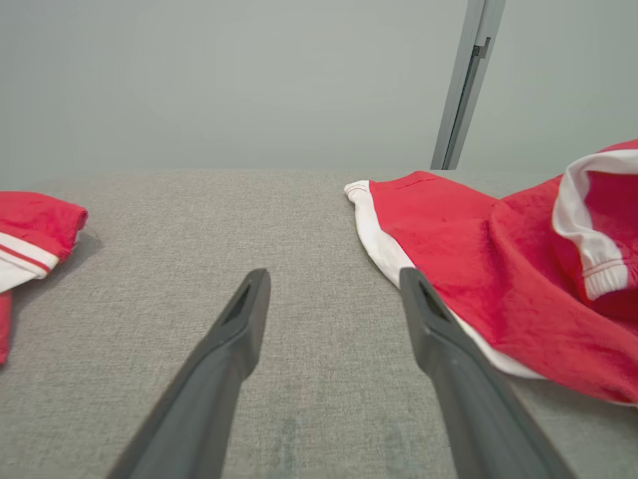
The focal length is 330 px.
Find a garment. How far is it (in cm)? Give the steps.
Position in the image: (596, 273)
Endpoints: (516, 374), (603, 150)
Apparent size = sqrt((603 - 516)**2 + (374 - 150)**2) = 240 px
Actual size ~ 13.5 cm
Depth = focal length * actual size / apparent size = 330 * 13.5 / 240 = 18.6 cm
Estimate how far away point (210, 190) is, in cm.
33.2
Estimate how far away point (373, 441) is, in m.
0.150
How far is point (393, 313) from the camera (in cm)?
20.6
